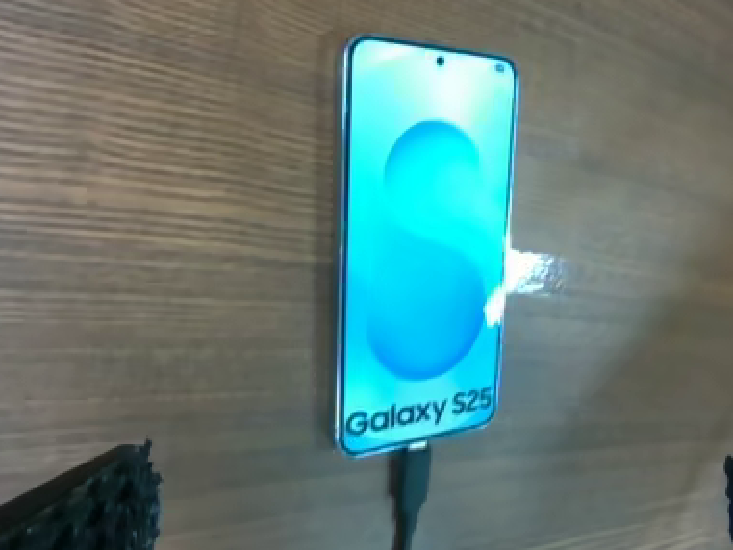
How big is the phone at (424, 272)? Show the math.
True span ~ 14.3 cm
Opposite edges: (419, 441), (431, 47)
Apparent span = sqrt((431 - 419)**2 + (441 - 47)**2) = 394 px
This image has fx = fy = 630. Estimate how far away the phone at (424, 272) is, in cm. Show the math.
Depth = focal length * true span / apparent span = 630 * 14.3 / 394 = 22.9 cm
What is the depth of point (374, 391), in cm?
22.2
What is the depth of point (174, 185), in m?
0.181
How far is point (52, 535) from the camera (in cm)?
7.1
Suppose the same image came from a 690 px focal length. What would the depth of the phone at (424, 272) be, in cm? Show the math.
Depth = focal length * true span / apparent span = 690 * 14.3 / 394 = 25.0 cm
